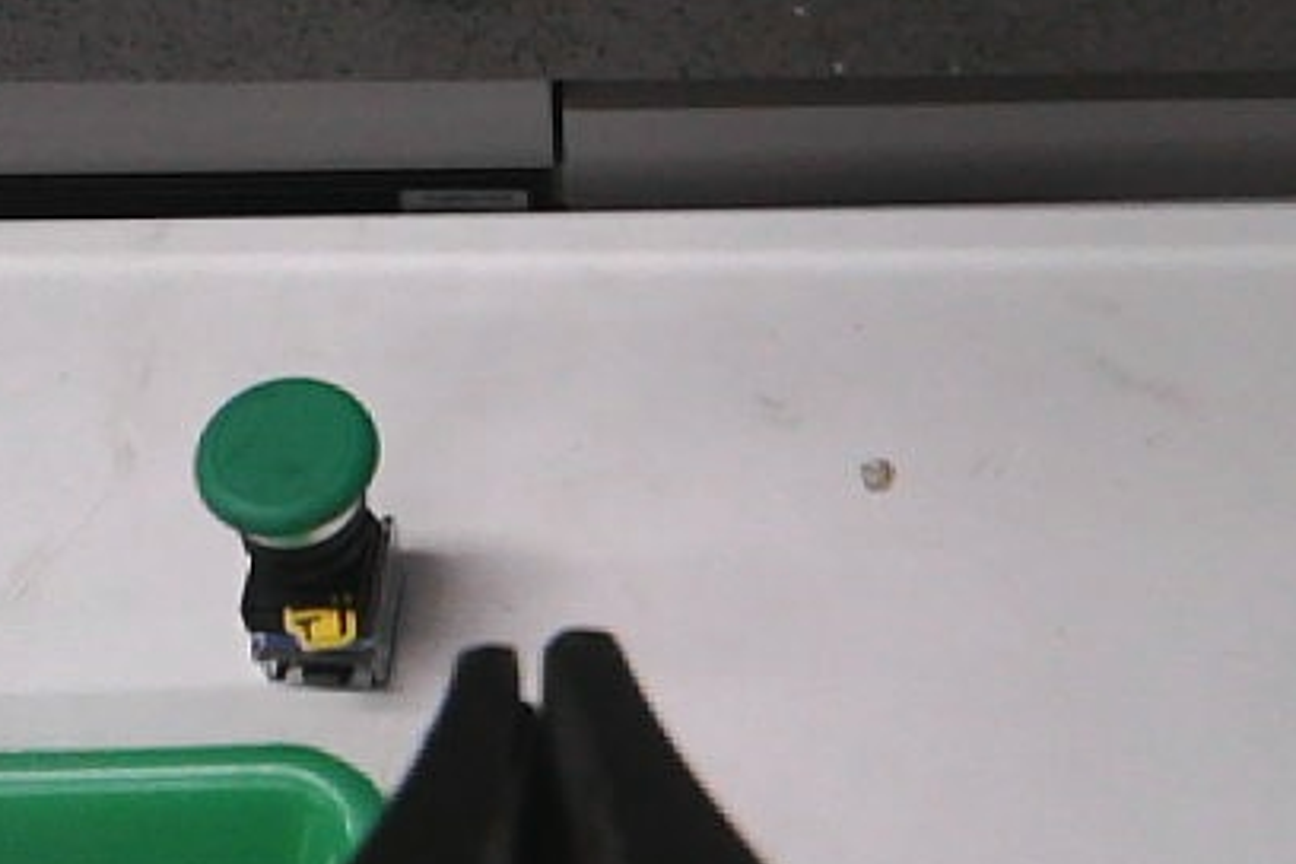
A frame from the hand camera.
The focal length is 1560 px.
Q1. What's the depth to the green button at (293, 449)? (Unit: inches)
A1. Roughly 12.7in.

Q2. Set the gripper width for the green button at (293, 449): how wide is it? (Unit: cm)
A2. About 3.7cm, judging by the image.

